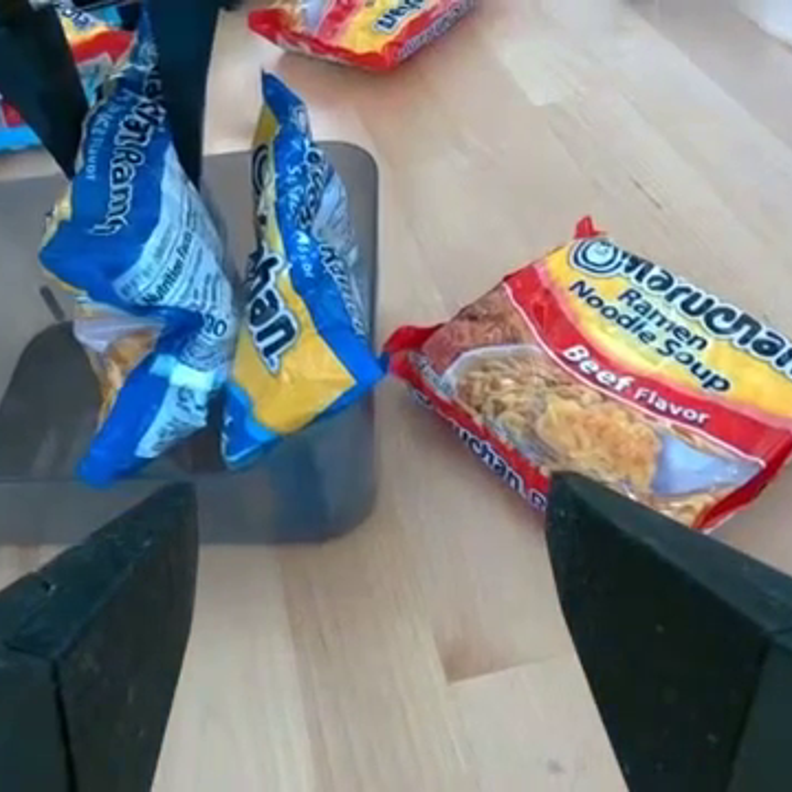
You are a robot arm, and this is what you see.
(1) Working leftmost-first in the camera view, which should be grasped before the other, the blue-banded packet @ (133, 245) or the red-banded packet @ (601, 372)?
Solution: The blue-banded packet
(2) If the gripper must move away from the red-banded packet @ (601, 372), should it shift right or left in this view?
Solution: Left
(3) If a marble started at the blue-banded packet @ (133, 245) and rolled straight toward the left edge of the photo, would it cross the photo's centre line?
Solution: No
